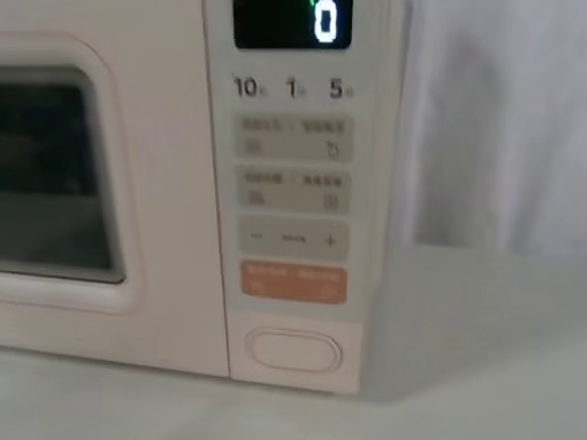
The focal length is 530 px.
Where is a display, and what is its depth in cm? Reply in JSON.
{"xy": [286, 19], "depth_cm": 22.9}
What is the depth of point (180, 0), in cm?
23.5
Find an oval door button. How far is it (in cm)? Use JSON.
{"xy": [286, 349], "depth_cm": 31.5}
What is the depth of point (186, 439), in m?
0.310
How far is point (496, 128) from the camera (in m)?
0.549
